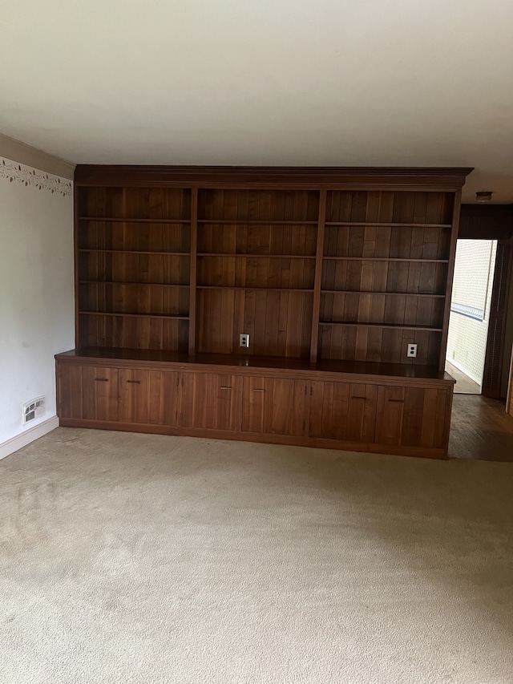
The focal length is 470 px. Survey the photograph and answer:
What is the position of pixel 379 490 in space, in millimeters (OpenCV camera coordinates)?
(869, 1047, 3297)

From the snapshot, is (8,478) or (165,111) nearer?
(165,111)

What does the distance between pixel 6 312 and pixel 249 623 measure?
2.80 m

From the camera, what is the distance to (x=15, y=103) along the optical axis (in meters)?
2.63

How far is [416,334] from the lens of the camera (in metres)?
4.39

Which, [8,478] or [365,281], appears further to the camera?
[365,281]

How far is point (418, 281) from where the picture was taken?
4316 mm

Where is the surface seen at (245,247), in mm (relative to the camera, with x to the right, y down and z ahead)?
(-104, -908, 4484)

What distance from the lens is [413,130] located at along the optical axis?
2881 millimetres

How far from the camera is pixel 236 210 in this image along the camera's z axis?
4465 millimetres

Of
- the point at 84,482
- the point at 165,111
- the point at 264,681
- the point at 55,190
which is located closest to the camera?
the point at 264,681

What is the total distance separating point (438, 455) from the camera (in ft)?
12.8

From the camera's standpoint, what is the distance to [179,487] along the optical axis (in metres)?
3.21

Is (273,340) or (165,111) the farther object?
(273,340)

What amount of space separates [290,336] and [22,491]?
2.58 metres

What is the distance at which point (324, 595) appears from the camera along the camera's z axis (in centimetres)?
218

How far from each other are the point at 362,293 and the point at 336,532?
7.49 ft

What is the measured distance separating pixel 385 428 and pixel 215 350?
1.76 meters

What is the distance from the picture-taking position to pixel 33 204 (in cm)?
377

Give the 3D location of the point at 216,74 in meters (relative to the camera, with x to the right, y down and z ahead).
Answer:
(-0.19, -1.23, 2.15)

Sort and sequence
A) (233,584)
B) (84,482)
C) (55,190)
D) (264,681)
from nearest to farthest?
(264,681), (233,584), (84,482), (55,190)

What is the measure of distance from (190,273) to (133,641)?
3.15 m

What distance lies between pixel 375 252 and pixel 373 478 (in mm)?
2040
